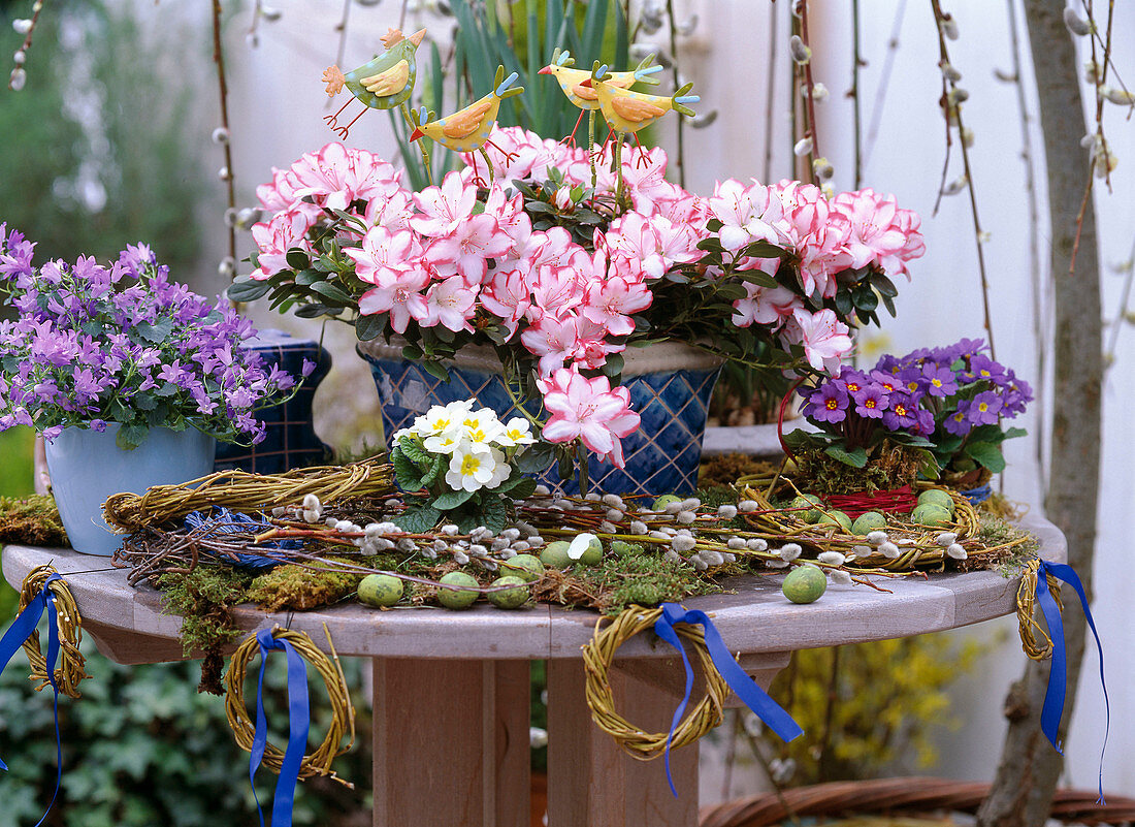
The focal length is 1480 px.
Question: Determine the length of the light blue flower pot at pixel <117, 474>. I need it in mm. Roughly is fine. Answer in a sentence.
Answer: Along its longest axis, the light blue flower pot at pixel <117, 474> measures 114 mm.

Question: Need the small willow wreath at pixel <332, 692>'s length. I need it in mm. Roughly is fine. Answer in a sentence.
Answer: The real-world length of the small willow wreath at pixel <332, 692> comes to approximately 107 mm.

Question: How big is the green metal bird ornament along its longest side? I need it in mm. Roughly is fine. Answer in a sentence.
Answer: Measured along its longest side, the green metal bird ornament is about 87 mm.

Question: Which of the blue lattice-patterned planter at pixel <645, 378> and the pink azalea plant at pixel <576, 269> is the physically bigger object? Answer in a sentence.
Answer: The larger object between the blue lattice-patterned planter at pixel <645, 378> and the pink azalea plant at pixel <576, 269> turns out to be the pink azalea plant.

